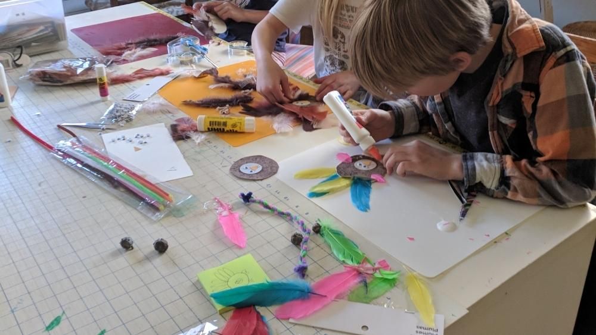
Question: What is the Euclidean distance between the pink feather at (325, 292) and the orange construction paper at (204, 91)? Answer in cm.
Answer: approximately 66 cm

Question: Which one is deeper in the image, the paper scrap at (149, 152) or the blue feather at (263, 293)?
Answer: the paper scrap

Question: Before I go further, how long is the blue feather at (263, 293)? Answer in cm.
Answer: approximately 13 cm

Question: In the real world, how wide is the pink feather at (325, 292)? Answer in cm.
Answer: approximately 3 cm

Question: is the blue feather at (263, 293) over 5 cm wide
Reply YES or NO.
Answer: NO

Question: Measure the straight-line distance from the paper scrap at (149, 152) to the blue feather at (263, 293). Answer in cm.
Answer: approximately 43 cm

